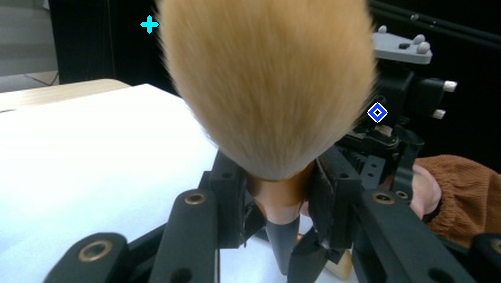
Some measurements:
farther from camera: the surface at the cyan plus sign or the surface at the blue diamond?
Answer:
the surface at the cyan plus sign
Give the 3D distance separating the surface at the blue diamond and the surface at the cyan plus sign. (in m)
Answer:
1.234 m
